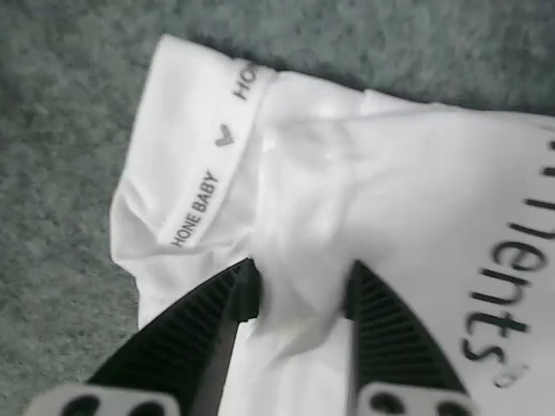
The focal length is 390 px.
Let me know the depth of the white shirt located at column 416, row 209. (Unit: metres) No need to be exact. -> I'd say 0.12 metres.
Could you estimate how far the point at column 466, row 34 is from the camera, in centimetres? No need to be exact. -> Looks like 10 centimetres.
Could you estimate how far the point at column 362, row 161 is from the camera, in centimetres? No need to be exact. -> Estimated at 11 centimetres.
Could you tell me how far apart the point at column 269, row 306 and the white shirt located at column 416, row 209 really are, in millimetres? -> 56 millimetres
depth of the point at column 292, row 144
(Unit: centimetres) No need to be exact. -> I'd estimate 11 centimetres.
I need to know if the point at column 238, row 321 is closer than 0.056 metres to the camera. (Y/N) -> N.
